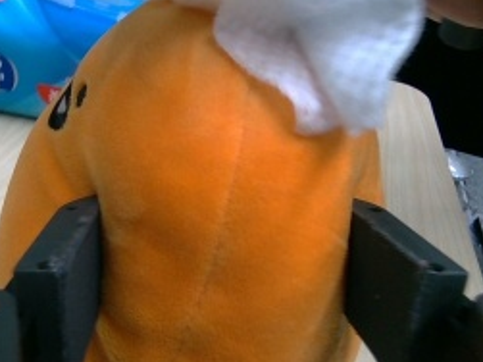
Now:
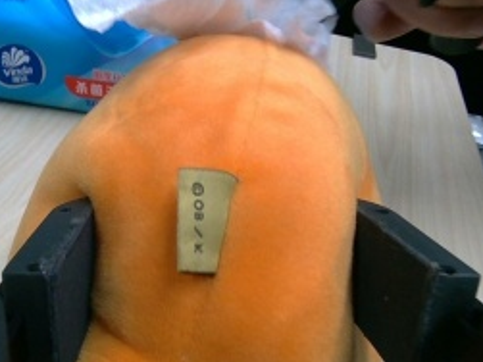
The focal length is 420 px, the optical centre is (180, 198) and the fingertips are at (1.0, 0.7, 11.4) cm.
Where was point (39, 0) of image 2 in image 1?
[14, 6]
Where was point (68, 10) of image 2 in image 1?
[43, 17]
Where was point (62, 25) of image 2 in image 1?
[37, 32]
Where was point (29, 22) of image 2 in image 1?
[3, 27]
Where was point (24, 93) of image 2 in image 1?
out of view
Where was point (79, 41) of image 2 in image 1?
[53, 49]
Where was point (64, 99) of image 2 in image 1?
[36, 107]
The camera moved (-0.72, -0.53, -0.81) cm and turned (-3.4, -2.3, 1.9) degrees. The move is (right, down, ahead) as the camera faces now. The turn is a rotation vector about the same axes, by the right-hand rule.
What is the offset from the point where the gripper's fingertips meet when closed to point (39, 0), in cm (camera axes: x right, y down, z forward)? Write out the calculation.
In image 1: (14, 6)
Lens distortion: small
With the camera's turn undone = (14, 6) rotated by (3.4, 2.3, -1.9) degrees = (22, -16)
Shift in x = 22 - 39 = -17 px
Pixels from centre = 22 - 180 = -158 px
Depth = (focal length * move right - pixels from centre * move ahead) / shift = (420 * (-0.72) - (-158) * (-0.81)) / (-17) = (-302.4 - 127.98) / (-17) = -430.38 / (-17) = 25.3 cm
Right of the camera = (x - centre x) * depth / focal length = (39 - 180) * 25.3 / 420 = -8.5 cm
Down from the camera = (y - centre y) * depth / focal length = (0 - 198) * 25.3 / 420 = -11.9 cm
Offset = (right, down, depth) - fingertips = (-8.5, -11.9, 25.3) - (1.0, 0.7, 11.4) = (-9.5, -12.6, 13.9) cm
Between the fingers? no
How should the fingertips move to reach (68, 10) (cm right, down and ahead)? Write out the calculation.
In image 1: (43, 17)
Lens distortion: small
With the camera's turn undone = (43, 17) rotated by (3.4, 2.3, -1.9) degrees = (52, -6)
Shift in x = 52 - 68 = -16 px
Pixels from centre = 52 - 180 = -128 px
Depth = (focal length * move right - pixels from centre * move ahead) / shift = (420 * (-0.72) - (-128) * (-0.81)) / (-16) = (-302.4 - 103.68) / (-16) = -406.08 / (-16) = 25.4 cm
Right of the camera ≈ -6.9 cm
Down from the camera ≈ -11.5 cm
Offset = (right, down, depth) - fingertips = (-6.9, -11.5, 25.4) - (1.0, 0.7, 11.4) = (-7.9, -12.2, 14.0) cm
Between the fingers? no
